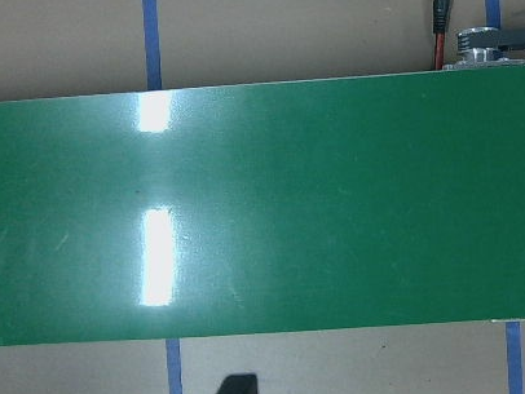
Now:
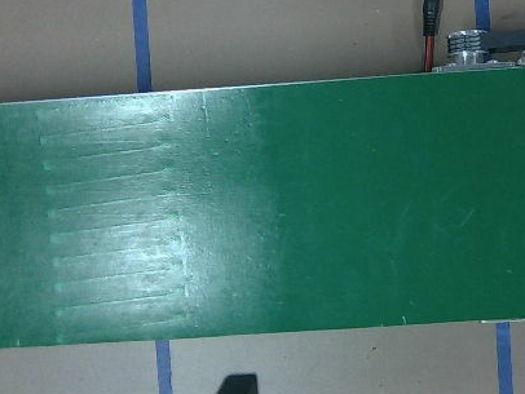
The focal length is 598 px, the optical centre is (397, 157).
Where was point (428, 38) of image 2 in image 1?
[438, 35]
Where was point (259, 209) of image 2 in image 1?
[268, 207]
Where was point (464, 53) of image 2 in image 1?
[475, 51]
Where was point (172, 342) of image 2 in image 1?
[182, 341]
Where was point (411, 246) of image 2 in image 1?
[421, 244]
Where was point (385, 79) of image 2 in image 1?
[395, 77]
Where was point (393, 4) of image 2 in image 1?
[403, 1]
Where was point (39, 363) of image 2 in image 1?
[49, 360]
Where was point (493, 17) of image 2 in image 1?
[503, 14]
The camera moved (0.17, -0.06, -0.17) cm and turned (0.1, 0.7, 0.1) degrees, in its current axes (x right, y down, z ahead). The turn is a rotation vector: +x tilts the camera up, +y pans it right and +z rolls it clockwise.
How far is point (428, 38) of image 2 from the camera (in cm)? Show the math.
In image 1: (438, 35)
Lens distortion: small
Without the rotation = (438, 35) rotated by (-0.1, -0.7, -0.1) degrees = (430, 36)
Shift in x = 430 − 428 = 2 px, too small to triangulate
Estimated depth ≈ 41.4 cm
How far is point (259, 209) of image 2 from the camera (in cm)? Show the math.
In image 1: (268, 207)
Lens distortion: small
Without the rotation = (268, 207) rotated by (-0.1, -0.7, -0.1) degrees = (260, 208)
Shift in x = 260 − 259 = 1 px, too small to triangulate
Estimated depth ≈ 35.9 cm
